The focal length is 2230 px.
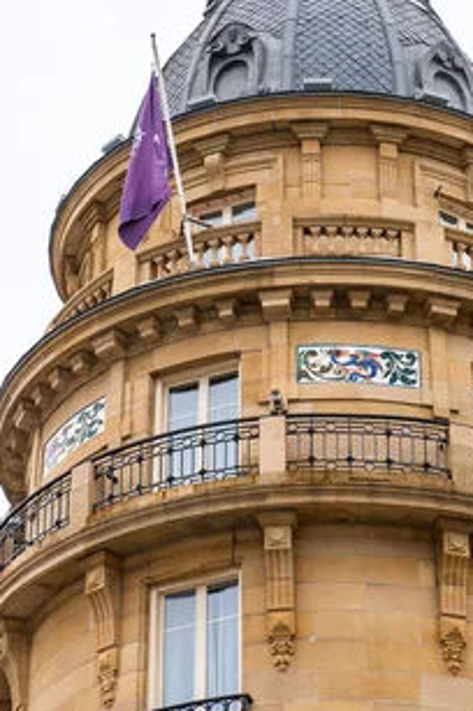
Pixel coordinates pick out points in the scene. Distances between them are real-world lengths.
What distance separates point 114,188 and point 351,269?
664 cm

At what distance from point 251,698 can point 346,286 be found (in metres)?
6.26

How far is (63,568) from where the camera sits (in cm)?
3073

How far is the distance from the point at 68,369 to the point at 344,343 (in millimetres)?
4393

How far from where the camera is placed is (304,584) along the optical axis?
2933cm

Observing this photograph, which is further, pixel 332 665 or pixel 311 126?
pixel 311 126

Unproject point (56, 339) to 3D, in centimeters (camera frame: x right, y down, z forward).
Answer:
(-266, -24, 3317)

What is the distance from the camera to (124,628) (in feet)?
98.3

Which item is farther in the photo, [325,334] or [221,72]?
[221,72]

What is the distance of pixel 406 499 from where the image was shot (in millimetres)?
29307

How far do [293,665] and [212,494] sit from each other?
8.13 ft

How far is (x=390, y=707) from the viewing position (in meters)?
28.5

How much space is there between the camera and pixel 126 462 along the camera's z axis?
102 feet

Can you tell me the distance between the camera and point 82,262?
38024 millimetres

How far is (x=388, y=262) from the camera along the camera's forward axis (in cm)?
3153

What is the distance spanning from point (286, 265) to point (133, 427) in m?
3.17

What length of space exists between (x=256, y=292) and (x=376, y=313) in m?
1.75

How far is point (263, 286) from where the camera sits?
3160 centimetres

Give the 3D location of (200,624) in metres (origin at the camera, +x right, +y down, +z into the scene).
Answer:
(-0.47, 3.55, 29.65)

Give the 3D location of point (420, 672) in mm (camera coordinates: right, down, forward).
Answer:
(2378, 4090, 28857)

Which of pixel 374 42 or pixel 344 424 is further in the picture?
pixel 374 42
